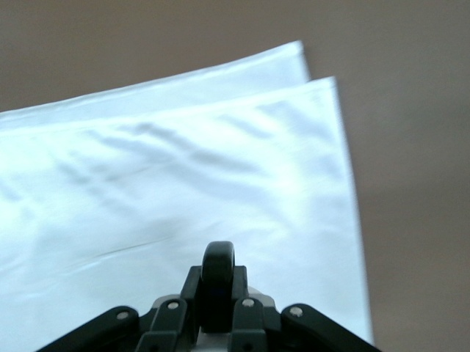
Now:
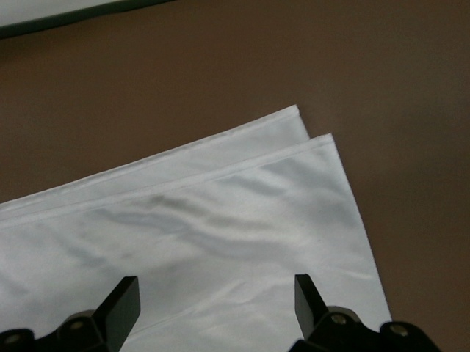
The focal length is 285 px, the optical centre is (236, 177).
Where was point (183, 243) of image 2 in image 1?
[167, 173]
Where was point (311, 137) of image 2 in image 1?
[310, 78]
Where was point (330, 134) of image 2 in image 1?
[329, 78]
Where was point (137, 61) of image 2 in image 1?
out of view
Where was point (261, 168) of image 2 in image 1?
[254, 108]
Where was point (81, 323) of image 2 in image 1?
on the gripper
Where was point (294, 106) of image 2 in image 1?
[297, 42]
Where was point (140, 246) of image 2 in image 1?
[126, 171]
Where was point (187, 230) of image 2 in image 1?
[172, 162]
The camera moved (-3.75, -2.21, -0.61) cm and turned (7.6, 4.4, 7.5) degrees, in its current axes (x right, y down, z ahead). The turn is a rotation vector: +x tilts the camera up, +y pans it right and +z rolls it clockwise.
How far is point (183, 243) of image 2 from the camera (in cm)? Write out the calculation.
Same point in image 1: (167, 173)
Lens distortion: small
Without the rotation = (167, 173) rotated by (-7.6, -4.4, -7.5) degrees = (145, 222)
Parallax in x = 145 - 183 = -38 px
Pixels from centre = 145 - 236 = -91 px
Depth = (focal length · move right - pixels from centre · move ahead) / parallax = (285 · (-3.75) - (-91) · (-0.61)) / (-38) = (-1068.75 - 55.51) / (-38) = -1124.26 / (-38) = 29.6 cm
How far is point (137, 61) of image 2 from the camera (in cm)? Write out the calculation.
Same point in image 1: out of view, so can't triangulate
Depth ≈ 29.9 cm
